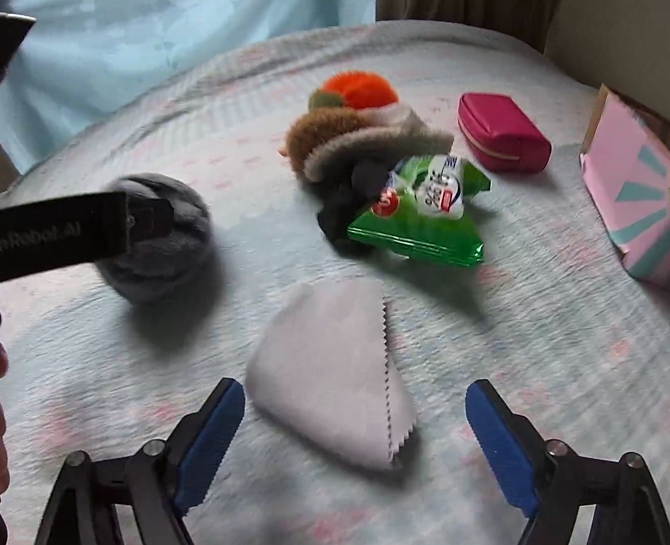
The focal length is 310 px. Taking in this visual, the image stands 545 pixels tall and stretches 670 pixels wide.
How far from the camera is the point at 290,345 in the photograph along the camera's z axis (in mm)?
155

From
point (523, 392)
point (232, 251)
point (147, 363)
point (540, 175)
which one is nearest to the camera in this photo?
point (523, 392)

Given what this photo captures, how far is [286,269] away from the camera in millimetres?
197

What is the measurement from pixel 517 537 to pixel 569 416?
7.3 centimetres

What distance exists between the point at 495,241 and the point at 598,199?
135 millimetres

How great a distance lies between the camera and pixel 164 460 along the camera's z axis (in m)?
0.064

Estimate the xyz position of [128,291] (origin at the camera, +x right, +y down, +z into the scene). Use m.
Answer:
(-0.133, 0.009, 0.168)

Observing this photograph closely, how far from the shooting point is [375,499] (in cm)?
11.5

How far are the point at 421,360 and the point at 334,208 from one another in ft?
0.358

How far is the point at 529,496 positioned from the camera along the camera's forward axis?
0.053m

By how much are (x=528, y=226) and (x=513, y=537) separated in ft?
0.699

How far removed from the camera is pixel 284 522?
0.110 metres

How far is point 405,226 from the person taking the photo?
16.0cm

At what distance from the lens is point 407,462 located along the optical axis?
0.124 m

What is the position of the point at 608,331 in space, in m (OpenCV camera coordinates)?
(0.184, 0.035, 0.146)

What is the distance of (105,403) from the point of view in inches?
5.90

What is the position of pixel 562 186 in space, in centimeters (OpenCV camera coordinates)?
(21.9, -9.0, 23.5)

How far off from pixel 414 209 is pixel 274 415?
0.417 feet

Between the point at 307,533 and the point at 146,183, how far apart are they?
8.43 inches

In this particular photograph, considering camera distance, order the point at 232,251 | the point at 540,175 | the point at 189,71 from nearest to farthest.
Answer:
1. the point at 232,251
2. the point at 540,175
3. the point at 189,71

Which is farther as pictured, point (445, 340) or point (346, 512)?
point (445, 340)

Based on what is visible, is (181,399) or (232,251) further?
(232,251)

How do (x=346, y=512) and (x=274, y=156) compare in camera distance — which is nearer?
(x=346, y=512)
